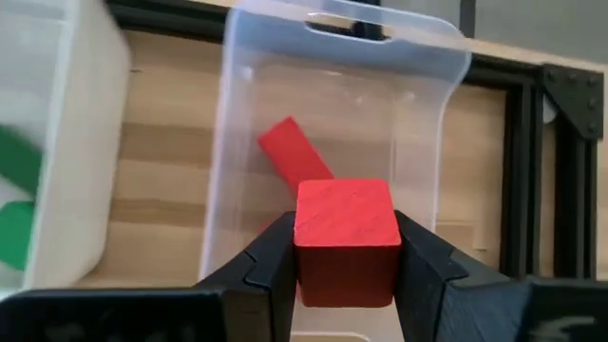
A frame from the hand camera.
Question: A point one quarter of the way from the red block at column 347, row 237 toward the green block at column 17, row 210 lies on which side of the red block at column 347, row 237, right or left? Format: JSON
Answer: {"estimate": "left"}

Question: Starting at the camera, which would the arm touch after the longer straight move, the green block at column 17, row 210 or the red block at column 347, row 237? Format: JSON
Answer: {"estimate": "the green block"}

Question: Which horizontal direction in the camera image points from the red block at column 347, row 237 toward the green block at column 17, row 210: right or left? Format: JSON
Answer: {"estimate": "left"}

